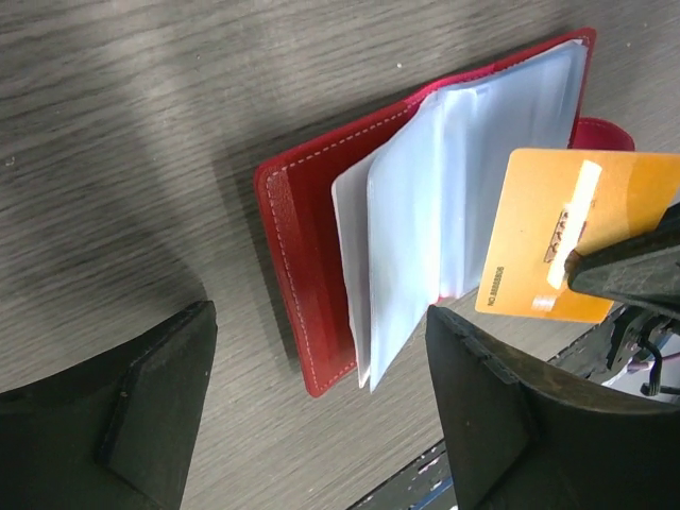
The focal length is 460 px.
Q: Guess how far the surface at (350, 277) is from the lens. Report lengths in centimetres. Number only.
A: 15
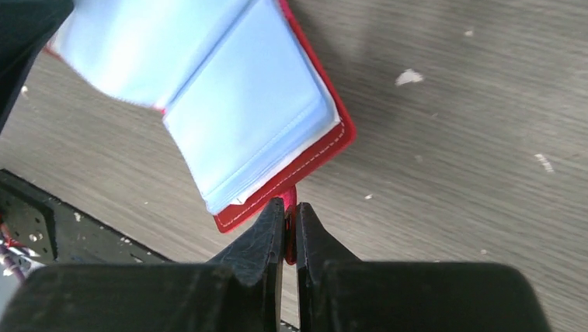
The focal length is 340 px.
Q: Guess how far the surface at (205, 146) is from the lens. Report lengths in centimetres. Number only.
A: 18
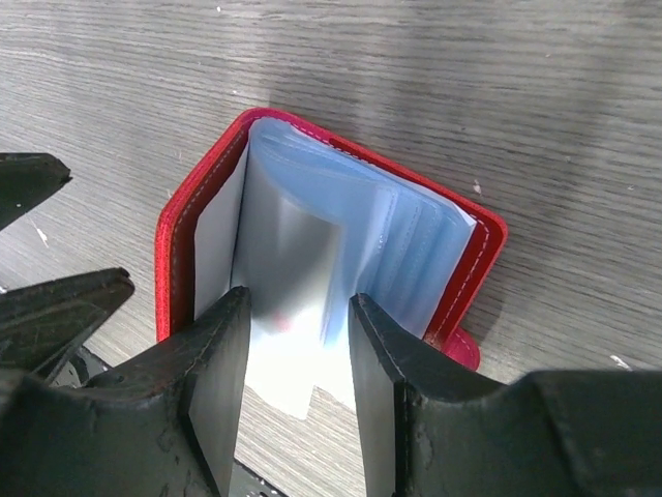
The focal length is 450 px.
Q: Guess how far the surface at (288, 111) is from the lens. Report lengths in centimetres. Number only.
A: 14
